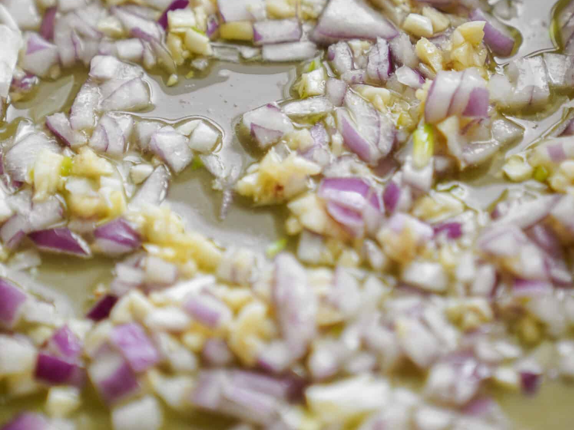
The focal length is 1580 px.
Input: What's the minimum gripper opening that fits around the white onion piece seen at (x=294, y=304)? Report lengths in metres. Digits only.
Output: 0.007
Input: how big is the white onion piece seen at (x=294, y=304) lengthwise
Report lengths in metres. Digits only.
Output: 0.019
